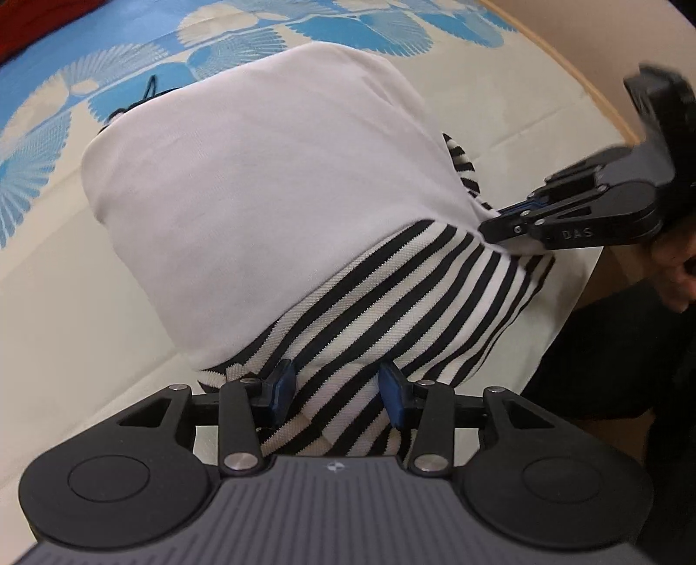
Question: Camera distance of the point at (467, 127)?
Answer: 0.336m.

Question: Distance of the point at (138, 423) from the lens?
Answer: 0.074m.

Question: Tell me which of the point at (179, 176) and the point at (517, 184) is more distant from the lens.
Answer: The point at (517, 184).

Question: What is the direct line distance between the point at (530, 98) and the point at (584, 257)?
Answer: 0.314m.

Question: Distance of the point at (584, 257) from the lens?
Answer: 0.320m.

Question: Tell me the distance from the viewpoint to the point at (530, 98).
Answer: 0.423m.

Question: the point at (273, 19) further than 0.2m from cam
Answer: Yes.

